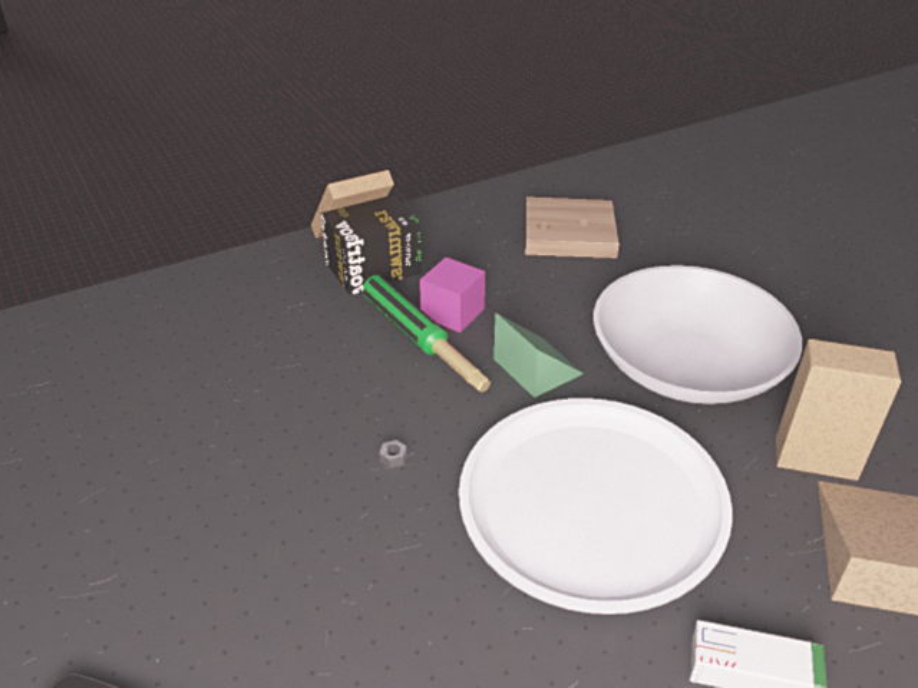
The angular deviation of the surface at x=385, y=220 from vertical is 90°.
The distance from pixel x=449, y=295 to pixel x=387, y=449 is 117 mm.
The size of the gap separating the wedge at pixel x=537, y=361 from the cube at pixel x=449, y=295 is 34 mm.
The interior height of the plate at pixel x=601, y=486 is 9 mm.
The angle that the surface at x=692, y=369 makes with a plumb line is 90°.
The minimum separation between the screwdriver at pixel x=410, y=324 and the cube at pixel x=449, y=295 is 4 mm.
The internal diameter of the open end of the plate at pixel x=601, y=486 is 130 mm.
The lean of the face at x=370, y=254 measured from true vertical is 0°.
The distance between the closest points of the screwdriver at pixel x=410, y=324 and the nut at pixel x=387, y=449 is 58 mm.
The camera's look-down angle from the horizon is 40°.
